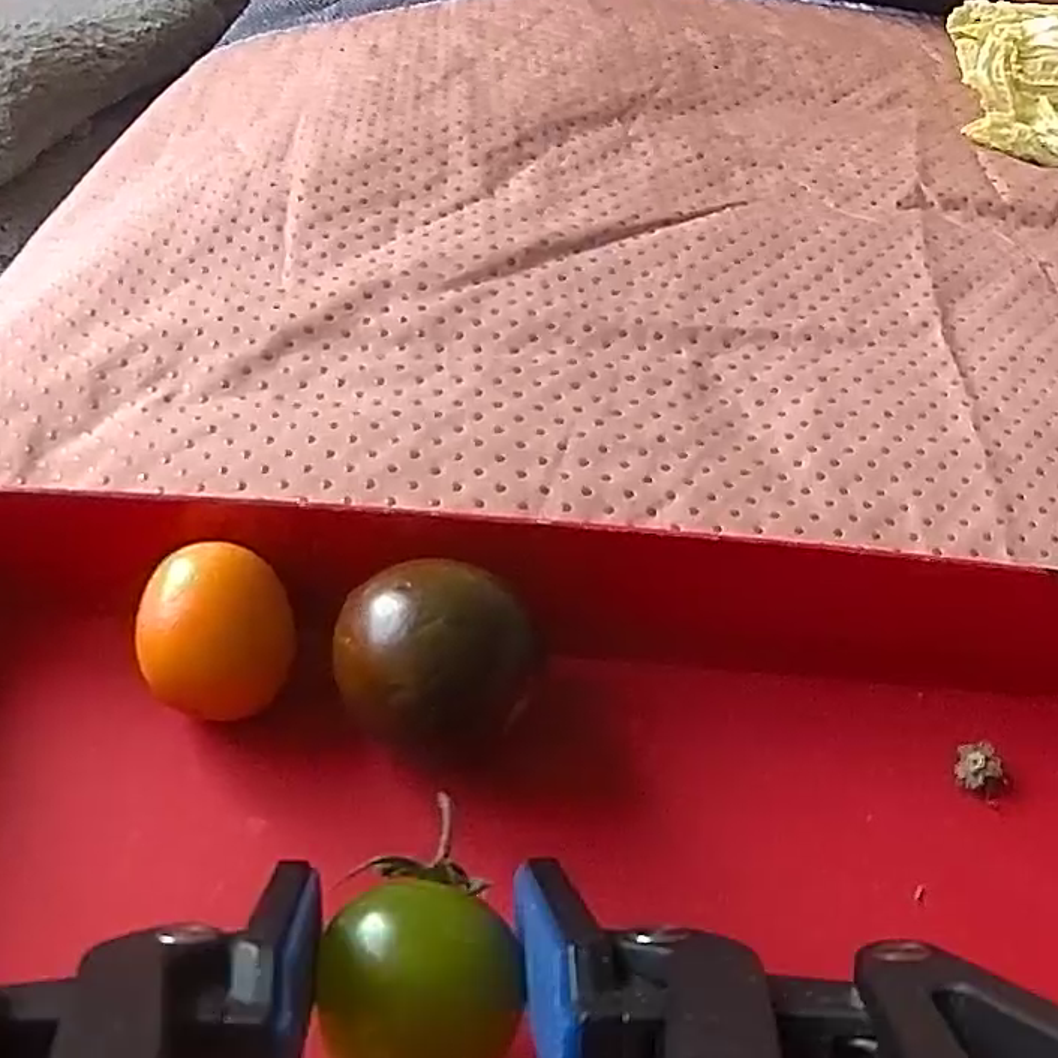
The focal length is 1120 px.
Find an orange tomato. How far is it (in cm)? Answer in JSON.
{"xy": [213, 622], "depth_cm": 19.8}
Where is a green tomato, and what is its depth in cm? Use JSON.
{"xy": [421, 980], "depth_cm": 13.5}
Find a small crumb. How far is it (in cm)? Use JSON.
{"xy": [979, 771], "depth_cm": 19.8}
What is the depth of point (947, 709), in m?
0.212
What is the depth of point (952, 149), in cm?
36.9
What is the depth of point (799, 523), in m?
0.250
